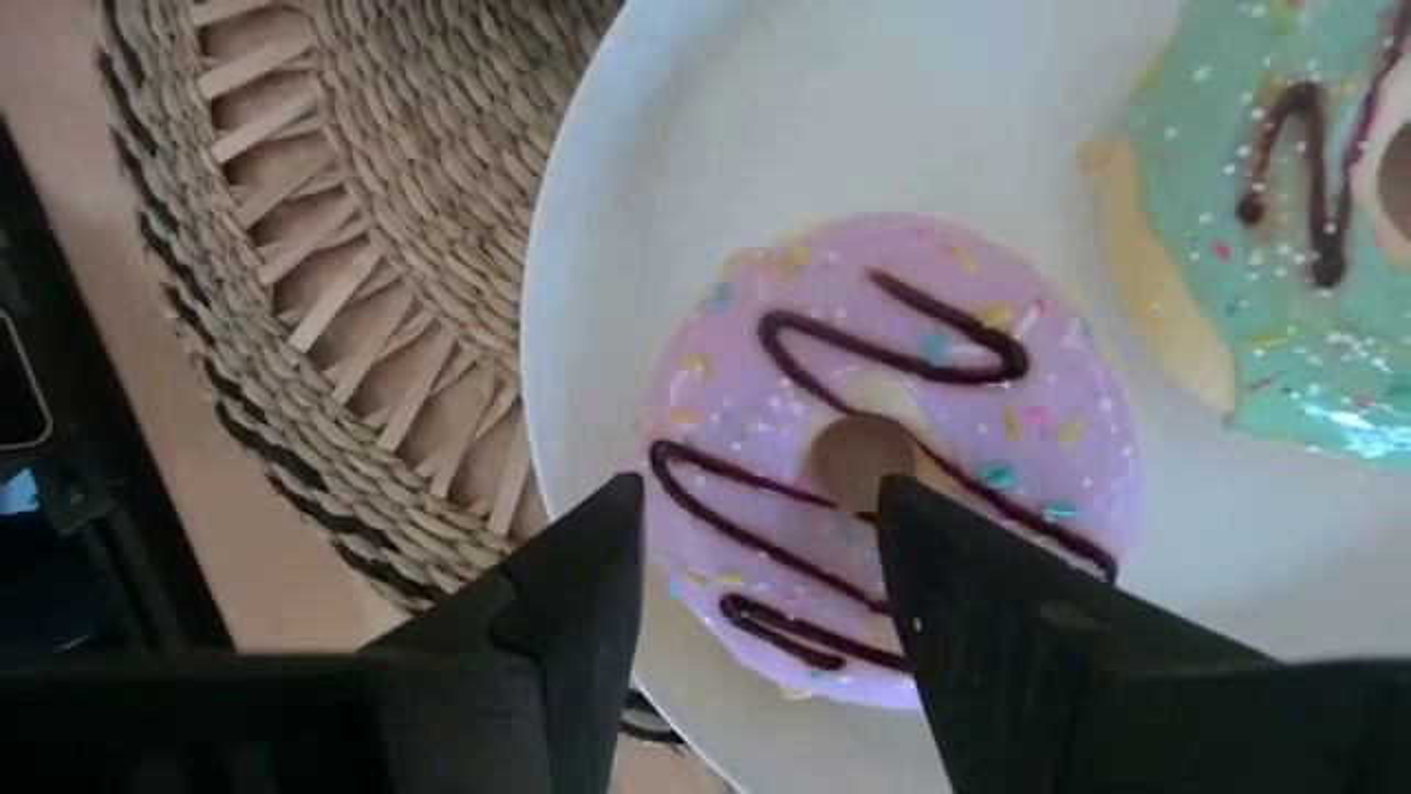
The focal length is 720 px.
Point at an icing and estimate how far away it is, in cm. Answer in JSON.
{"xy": [748, 497], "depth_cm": 11.7}
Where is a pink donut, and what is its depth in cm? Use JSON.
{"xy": [894, 442], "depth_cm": 11.3}
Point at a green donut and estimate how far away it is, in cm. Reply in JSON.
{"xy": [1290, 210], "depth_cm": 9.3}
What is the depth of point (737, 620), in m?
0.12
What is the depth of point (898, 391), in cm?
10.9
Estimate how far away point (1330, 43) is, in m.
0.09
